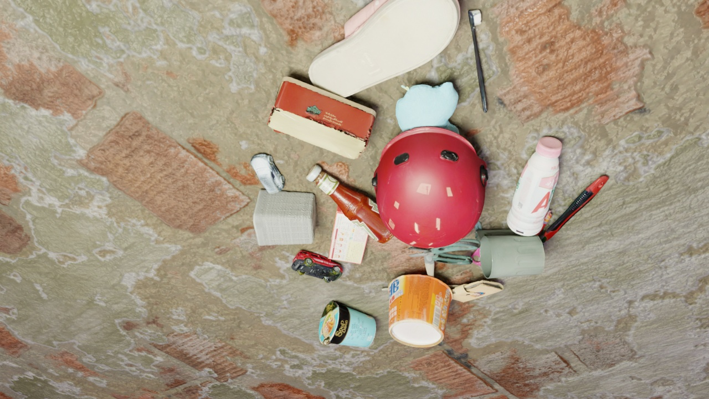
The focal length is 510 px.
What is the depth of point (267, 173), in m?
0.97
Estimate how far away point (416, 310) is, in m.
1.09
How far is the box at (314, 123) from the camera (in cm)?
85.4
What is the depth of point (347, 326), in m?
1.23
